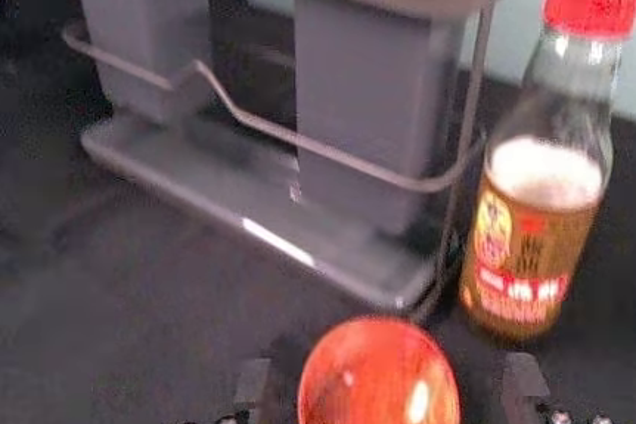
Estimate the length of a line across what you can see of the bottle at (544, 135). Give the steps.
Actual size: about 4.1 cm
Edge pixels: (498, 125), (610, 150)
Size in the image = sqrt((610 - 498)^2 + (150 - 125)^2) = 115 px
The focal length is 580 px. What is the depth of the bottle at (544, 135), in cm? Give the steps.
Distance = focal length * actual size / size in the image = 580 * 4.1 / 115 = 20.7 cm
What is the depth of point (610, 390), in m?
0.251
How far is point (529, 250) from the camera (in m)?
0.226
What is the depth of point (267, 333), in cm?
26.7
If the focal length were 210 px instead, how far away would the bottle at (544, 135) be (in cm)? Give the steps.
Distance = focal length * actual size / size in the image = 210 * 4.1 / 115 = 7.5 cm
